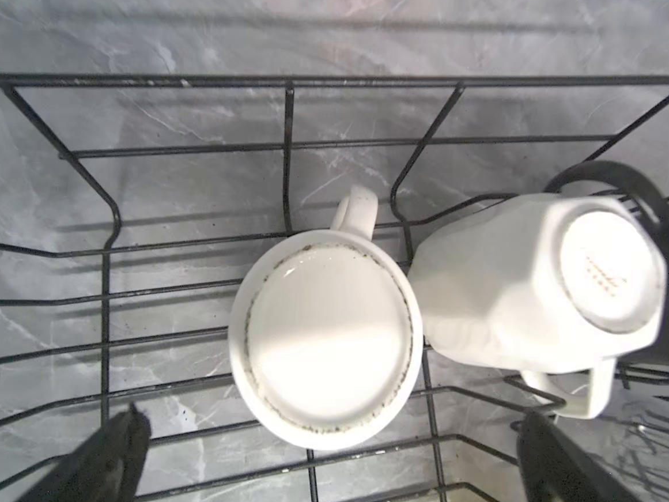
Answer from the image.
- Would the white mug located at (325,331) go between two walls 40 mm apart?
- no
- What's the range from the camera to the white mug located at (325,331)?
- 158 mm from the camera.
